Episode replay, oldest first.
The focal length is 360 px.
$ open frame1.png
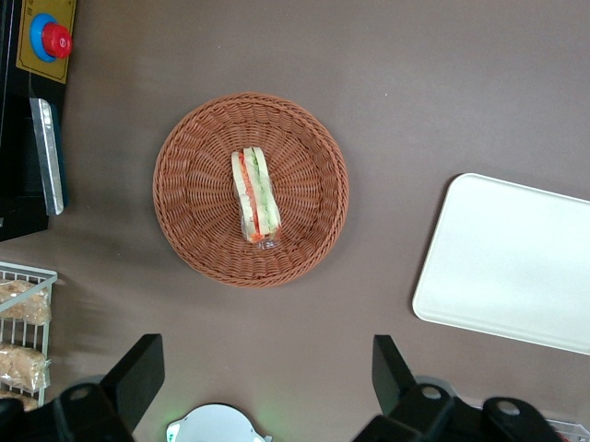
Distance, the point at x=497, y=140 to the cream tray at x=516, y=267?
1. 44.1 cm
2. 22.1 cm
2. 22.1 cm
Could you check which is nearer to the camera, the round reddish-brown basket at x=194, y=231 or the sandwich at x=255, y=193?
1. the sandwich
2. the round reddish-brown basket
1. the sandwich
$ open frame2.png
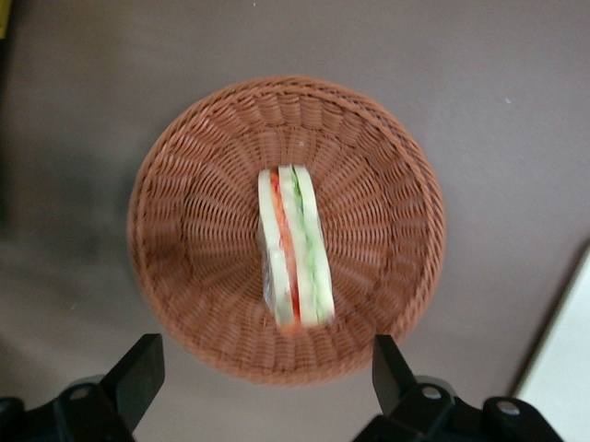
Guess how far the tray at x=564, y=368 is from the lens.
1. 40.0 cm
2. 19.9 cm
1. 40.0 cm
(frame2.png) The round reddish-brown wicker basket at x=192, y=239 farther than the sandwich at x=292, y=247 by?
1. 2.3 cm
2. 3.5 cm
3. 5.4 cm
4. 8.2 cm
4. 8.2 cm
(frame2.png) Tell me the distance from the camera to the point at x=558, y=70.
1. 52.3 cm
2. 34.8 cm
2. 34.8 cm
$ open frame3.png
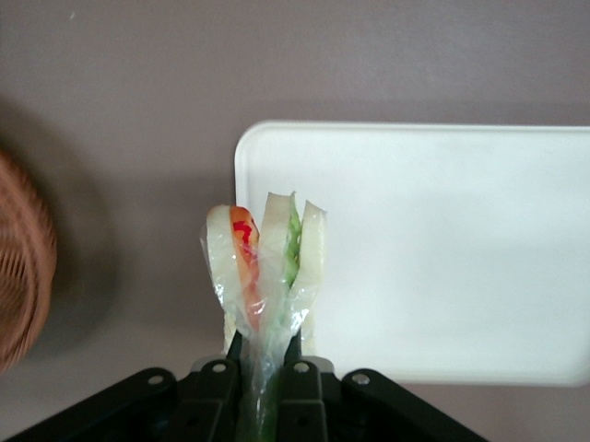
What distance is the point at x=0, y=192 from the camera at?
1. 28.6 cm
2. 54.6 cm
1. 28.6 cm
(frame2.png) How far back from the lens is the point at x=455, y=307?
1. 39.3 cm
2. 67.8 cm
1. 39.3 cm
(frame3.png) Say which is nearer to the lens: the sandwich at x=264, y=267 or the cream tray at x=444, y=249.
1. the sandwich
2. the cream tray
1. the sandwich
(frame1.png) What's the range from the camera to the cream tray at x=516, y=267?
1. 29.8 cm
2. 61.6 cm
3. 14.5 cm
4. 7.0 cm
2. 61.6 cm
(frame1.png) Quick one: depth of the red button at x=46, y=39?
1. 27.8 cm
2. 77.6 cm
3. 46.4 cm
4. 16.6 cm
3. 46.4 cm
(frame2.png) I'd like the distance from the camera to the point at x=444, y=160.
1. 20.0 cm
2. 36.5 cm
2. 36.5 cm
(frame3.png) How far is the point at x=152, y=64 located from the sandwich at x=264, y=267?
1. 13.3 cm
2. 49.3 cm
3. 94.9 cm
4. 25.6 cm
4. 25.6 cm
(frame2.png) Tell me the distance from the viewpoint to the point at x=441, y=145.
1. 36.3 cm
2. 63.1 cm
1. 36.3 cm
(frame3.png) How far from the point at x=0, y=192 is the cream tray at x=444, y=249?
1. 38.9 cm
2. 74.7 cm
1. 38.9 cm
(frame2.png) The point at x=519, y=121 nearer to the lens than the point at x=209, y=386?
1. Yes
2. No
1. Yes
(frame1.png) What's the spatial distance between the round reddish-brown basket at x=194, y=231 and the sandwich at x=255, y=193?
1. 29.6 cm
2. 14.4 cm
2. 14.4 cm
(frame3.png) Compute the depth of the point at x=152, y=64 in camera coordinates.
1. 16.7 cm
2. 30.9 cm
2. 30.9 cm
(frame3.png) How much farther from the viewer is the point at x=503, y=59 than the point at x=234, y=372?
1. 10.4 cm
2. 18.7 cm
2. 18.7 cm
